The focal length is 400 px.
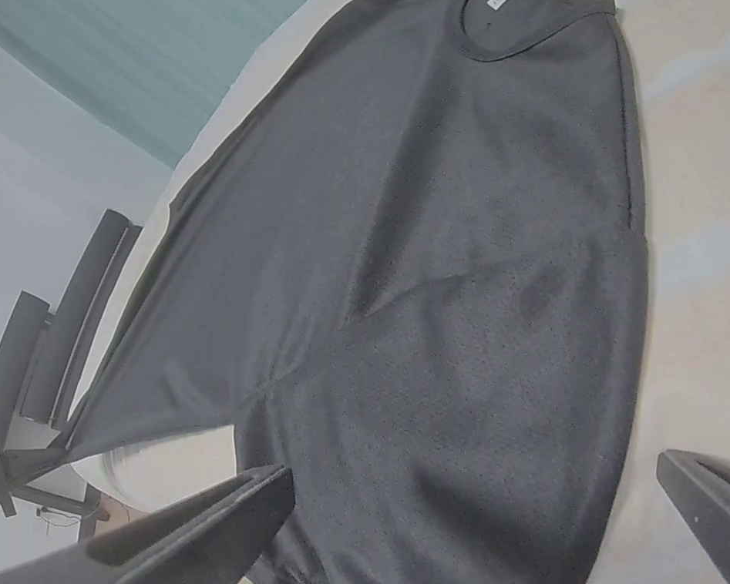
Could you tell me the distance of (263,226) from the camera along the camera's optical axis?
0.311 meters

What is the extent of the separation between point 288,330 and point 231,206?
10.04 inches

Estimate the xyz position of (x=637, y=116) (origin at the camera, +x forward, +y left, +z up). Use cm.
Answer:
(10.9, -9.2, 6.2)

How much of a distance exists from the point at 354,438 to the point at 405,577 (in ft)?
0.157

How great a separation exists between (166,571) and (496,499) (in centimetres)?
7.8

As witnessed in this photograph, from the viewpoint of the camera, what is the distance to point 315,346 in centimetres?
17.5

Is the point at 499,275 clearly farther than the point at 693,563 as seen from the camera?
Yes

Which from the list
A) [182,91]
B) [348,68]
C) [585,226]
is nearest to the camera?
[585,226]

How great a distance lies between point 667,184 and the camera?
9.6 cm

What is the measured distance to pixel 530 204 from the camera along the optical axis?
0.124 meters

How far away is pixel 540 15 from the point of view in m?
0.174

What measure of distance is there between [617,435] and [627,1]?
200mm

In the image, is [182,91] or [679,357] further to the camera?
[182,91]

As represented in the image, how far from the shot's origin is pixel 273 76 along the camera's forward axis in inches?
26.41

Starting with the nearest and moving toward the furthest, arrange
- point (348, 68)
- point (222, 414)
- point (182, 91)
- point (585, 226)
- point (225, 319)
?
point (585, 226), point (222, 414), point (225, 319), point (348, 68), point (182, 91)

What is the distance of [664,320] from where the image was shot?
84mm

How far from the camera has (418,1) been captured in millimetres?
317

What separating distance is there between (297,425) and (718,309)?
5.93 inches

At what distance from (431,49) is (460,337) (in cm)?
22.4

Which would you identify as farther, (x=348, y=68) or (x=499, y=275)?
(x=348, y=68)

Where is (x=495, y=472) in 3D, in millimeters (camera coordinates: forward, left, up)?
(98, -33, -49)

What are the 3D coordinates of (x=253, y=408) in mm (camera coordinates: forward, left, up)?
(184, 52, -53)

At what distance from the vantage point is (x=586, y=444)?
0.275 ft
